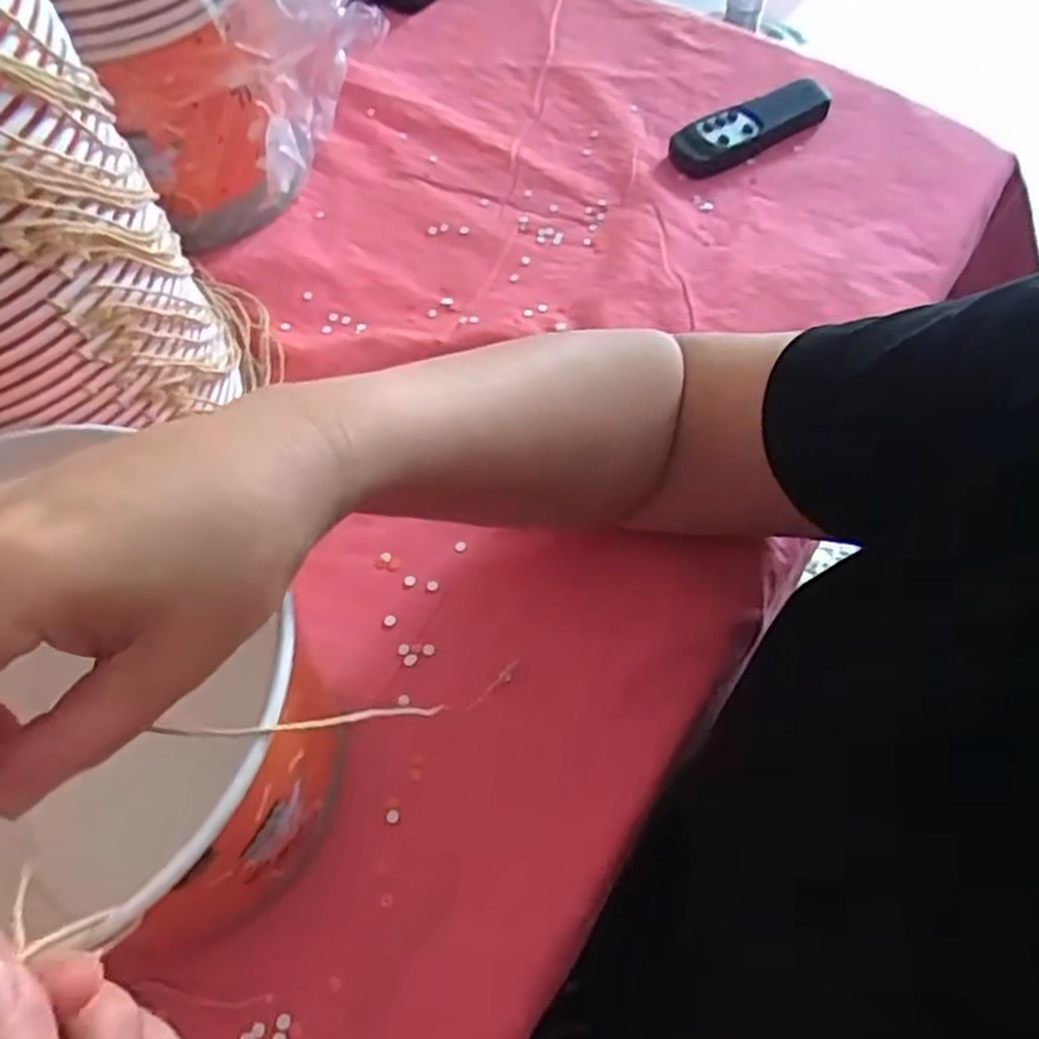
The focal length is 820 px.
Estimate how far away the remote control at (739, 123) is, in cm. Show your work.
Edge pixels: (670, 162), (830, 95)
True span across the view ≈ 11.3 cm
Span in the image = √((830 − 670)² + (162 − 95)²) = 173 px
Distance from the camera = focal length × true span / span in the image = 820 × 11.3 / 173 = 53.6 cm
